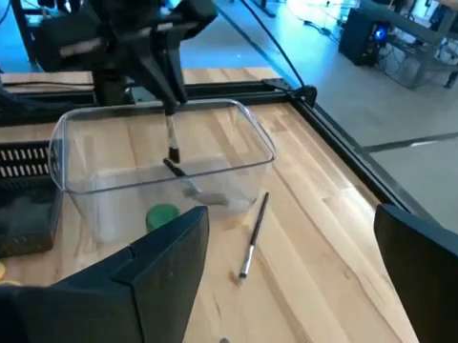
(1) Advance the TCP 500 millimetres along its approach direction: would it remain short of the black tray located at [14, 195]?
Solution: no
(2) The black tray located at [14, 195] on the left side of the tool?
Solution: yes
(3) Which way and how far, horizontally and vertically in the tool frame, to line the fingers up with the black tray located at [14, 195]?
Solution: 339 millimetres to the left, then 114 millimetres down
